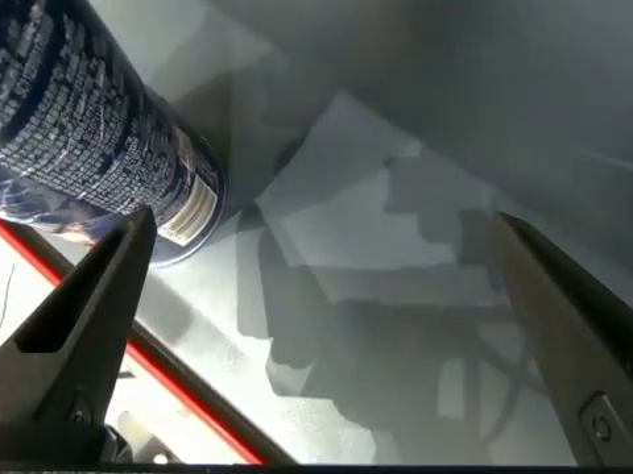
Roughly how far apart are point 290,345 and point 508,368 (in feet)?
0.31

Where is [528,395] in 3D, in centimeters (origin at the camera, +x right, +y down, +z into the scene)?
(8.8, 6.6, 18.4)

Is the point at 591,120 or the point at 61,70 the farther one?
the point at 591,120

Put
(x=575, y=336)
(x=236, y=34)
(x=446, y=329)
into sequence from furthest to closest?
(x=236, y=34), (x=446, y=329), (x=575, y=336)

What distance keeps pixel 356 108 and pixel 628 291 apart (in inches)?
5.75

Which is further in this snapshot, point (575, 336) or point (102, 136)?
point (102, 136)

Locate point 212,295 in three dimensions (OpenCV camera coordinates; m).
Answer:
(-0.049, 0.027, 0.199)

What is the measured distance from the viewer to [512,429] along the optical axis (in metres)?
0.18

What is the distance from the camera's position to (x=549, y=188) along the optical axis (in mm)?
203

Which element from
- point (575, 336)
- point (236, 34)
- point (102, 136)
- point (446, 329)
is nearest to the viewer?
point (575, 336)

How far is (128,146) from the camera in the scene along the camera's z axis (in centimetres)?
11.9

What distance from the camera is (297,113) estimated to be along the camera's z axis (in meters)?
0.22

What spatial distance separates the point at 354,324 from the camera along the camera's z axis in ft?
0.63

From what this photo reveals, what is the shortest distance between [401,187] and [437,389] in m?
0.09

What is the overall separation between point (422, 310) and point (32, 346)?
0.15m

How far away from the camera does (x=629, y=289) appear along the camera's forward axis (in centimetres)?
19.2

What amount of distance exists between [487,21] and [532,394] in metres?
0.18

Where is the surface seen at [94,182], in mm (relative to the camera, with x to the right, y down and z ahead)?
(-61, -15, 115)

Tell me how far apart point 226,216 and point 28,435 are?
0.15 meters

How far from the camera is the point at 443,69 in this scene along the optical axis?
21.8cm

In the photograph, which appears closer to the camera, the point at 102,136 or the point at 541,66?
the point at 102,136

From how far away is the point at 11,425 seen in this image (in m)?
0.06

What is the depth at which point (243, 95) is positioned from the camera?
22.1cm
